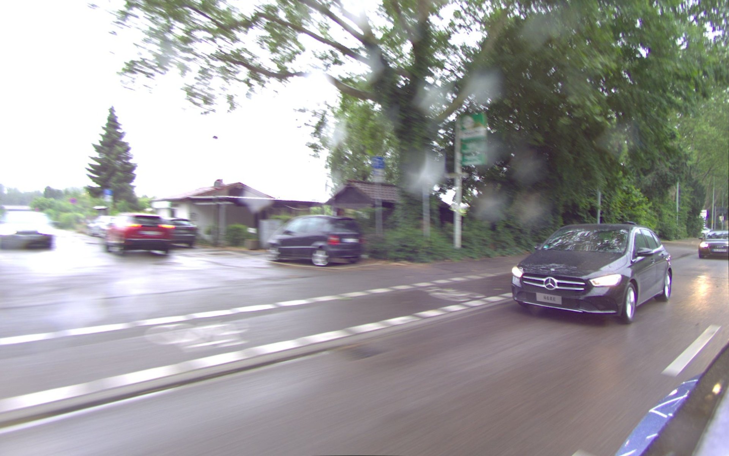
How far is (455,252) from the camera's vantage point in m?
13.3

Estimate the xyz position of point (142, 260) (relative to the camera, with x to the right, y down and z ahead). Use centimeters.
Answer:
(-653, 106, 1137)

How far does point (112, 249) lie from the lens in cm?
1477

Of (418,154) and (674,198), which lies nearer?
(418,154)

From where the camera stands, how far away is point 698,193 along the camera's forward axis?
46.5 m

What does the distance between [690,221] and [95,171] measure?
66.0 metres

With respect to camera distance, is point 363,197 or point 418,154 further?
point 363,197

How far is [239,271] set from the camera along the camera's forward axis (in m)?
9.13

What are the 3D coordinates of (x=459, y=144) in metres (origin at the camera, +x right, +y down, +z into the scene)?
(3.63, -2.75, 13.63)

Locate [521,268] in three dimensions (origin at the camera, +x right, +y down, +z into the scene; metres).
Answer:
(2.90, 0.78, 6.77)

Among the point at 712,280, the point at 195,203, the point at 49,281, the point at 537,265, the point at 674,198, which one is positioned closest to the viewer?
the point at 537,265

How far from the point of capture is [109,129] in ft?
105

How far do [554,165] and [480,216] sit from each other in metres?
5.72

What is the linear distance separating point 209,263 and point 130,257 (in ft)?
10.2

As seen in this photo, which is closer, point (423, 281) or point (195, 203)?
point (423, 281)

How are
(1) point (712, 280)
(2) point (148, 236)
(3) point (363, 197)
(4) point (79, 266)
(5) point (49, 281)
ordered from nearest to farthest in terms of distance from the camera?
(5) point (49, 281), (4) point (79, 266), (1) point (712, 280), (2) point (148, 236), (3) point (363, 197)

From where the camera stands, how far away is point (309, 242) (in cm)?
1213

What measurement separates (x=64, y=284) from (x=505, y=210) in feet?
50.5

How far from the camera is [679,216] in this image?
40.2 meters

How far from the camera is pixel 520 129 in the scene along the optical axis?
744 inches

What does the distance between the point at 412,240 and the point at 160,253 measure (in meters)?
8.97

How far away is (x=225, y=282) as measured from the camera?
24.5ft

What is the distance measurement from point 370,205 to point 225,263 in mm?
7199
